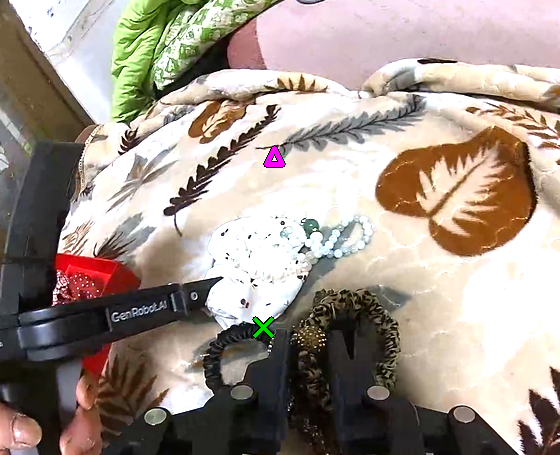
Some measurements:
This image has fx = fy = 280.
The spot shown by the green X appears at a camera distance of 169mm.
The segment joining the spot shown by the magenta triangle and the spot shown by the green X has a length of 192mm.
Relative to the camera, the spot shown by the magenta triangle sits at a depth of 300mm.
